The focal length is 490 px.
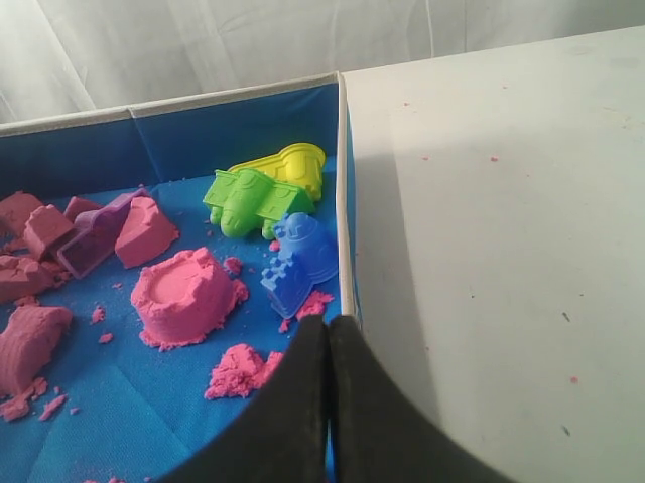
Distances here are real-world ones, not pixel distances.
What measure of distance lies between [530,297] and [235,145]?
0.23 meters

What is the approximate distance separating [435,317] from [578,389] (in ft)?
0.25

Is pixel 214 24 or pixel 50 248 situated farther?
pixel 214 24

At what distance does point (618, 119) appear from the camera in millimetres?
445

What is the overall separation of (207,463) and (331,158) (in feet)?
1.06

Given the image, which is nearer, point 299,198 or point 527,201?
point 299,198

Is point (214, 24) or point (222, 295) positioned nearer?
point (222, 295)

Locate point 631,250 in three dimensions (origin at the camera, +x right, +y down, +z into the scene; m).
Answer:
(0.188, 0.019, 0.304)

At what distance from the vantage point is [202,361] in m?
0.26

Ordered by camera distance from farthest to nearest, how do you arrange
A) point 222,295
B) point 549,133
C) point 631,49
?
point 631,49, point 549,133, point 222,295

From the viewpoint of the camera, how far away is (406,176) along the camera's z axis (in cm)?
42.0

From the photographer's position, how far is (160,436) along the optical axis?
0.23 m

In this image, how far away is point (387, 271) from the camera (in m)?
0.32

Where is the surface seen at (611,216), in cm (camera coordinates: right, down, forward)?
(19.3, -0.1, 33.3)

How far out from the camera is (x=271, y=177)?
1.117 feet

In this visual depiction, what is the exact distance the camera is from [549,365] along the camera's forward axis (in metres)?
0.25

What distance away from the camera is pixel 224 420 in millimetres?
231

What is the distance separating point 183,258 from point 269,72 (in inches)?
19.22

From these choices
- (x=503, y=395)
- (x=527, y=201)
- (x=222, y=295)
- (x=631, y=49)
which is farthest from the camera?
(x=631, y=49)

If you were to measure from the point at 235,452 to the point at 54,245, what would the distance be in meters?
0.30

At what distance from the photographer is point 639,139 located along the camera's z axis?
0.41 metres

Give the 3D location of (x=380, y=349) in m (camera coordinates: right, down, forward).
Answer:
(0.032, 0.071, 0.270)

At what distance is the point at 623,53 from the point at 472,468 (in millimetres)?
646
